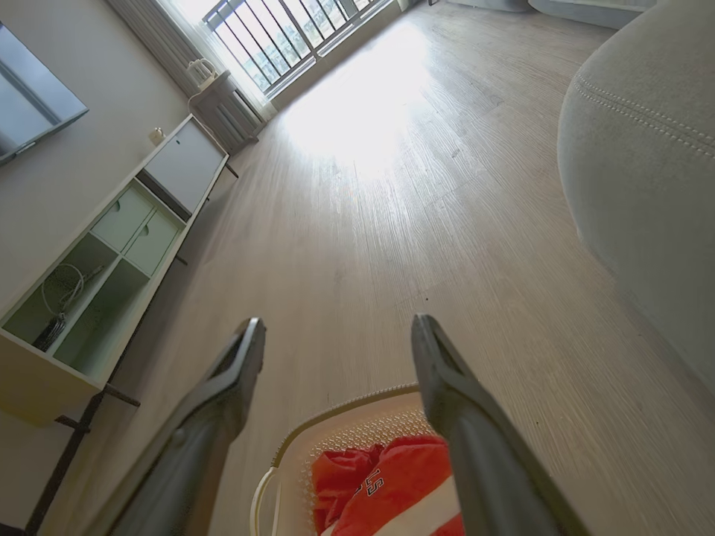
Determine whether the basket seen at (351, 425) is positioned at a distance of less than 0.9 metres from the camera.
[A] No [B] Yes
[B]
As seen in the photo, which lies farther from the camera: the point at (358, 48) or the white low cabinet seen at (105, 260)?
[A] the white low cabinet seen at (105, 260) [B] the point at (358, 48)
[B]
Checking: how far is the point at (514, 132) from my camera right now?
[A] 2.06 metres [B] 1.01 metres
[B]
